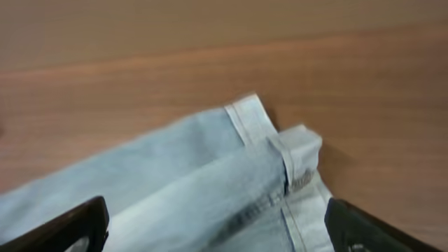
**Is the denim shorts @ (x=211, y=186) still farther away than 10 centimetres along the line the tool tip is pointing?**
No.

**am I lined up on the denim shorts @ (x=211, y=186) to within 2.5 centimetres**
No.

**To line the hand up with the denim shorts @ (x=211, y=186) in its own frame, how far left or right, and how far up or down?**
Left 1.0 centimetres / down 5.8 centimetres.

